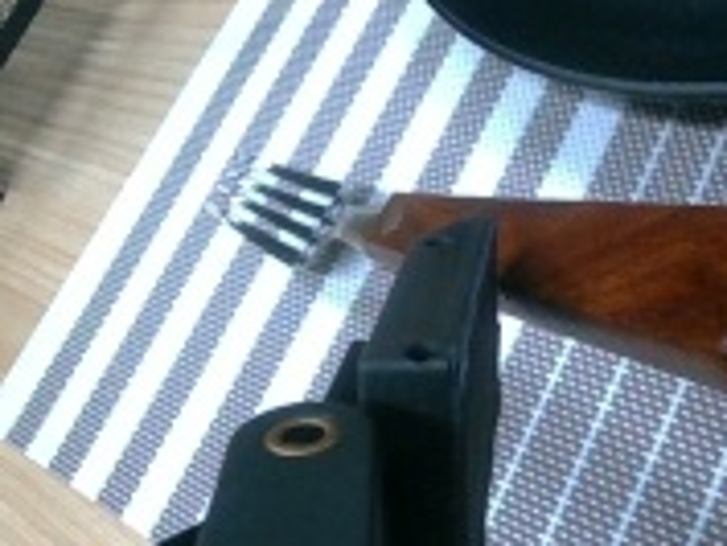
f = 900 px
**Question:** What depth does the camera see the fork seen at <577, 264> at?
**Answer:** That's 10 centimeters.

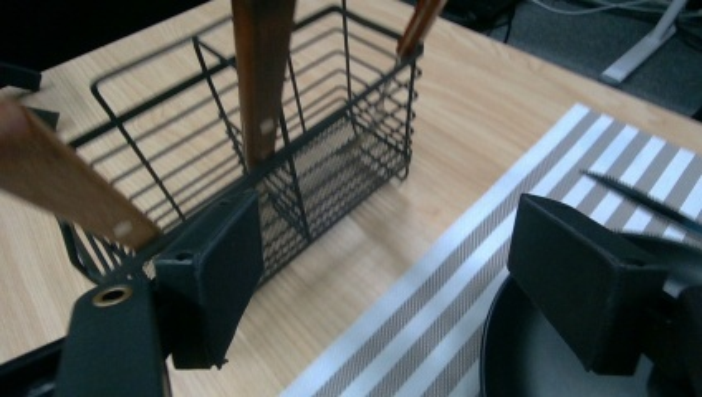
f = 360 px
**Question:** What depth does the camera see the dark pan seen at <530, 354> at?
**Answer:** That's 22 centimeters.

